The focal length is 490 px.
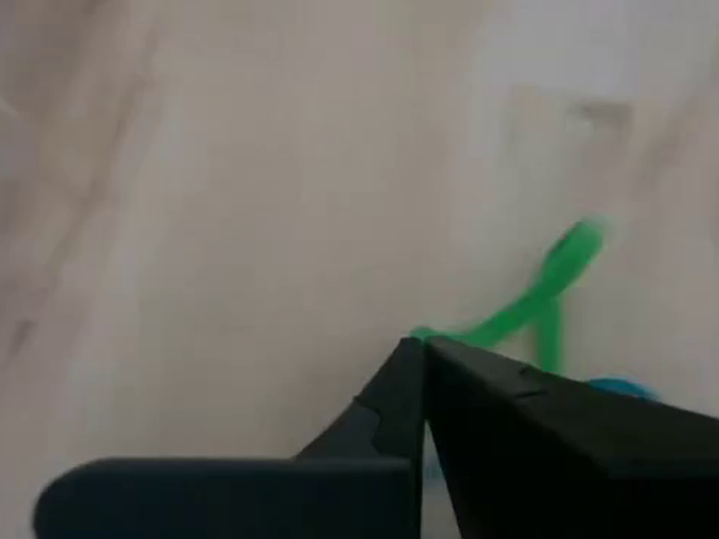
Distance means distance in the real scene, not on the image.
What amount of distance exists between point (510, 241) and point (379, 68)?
0.213 ft

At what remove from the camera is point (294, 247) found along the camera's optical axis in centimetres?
12.8

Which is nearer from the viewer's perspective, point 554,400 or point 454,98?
point 554,400

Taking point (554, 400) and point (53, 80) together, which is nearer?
point (554, 400)

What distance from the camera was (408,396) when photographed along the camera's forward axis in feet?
0.248

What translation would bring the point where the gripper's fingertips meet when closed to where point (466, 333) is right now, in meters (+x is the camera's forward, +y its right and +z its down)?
(0.015, 0.013, -0.003)

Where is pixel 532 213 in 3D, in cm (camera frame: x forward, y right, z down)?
(13.4, 4.9, -1.6)

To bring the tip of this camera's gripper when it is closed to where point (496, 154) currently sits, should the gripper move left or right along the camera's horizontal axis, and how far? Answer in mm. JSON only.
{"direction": "right", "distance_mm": 25}

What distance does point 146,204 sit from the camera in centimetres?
13.0

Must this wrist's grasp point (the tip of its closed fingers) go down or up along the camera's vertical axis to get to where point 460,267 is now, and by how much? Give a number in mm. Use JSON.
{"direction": "up", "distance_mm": 20}

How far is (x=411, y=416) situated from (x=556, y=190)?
0.094m

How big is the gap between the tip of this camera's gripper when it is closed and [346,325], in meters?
0.023

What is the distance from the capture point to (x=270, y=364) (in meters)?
0.120

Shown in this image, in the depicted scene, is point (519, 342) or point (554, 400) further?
point (519, 342)

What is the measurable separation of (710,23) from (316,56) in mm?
132

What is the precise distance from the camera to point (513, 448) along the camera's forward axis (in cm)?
6.0

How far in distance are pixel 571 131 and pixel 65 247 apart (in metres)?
0.144

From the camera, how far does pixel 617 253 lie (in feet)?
0.434

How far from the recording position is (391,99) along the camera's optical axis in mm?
143

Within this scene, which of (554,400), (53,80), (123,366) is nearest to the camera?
(554,400)

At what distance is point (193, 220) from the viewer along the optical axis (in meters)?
0.129

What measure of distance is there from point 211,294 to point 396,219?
2.04 inches

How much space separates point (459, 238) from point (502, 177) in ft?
0.077

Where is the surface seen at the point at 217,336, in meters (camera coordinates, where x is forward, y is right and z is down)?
(0.121, -0.035, 0.017)

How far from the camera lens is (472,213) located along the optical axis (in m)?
0.133

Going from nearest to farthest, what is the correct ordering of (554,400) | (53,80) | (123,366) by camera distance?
(554,400) → (123,366) → (53,80)

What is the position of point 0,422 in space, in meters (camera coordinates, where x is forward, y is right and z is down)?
(0.113, -0.082, 0.035)
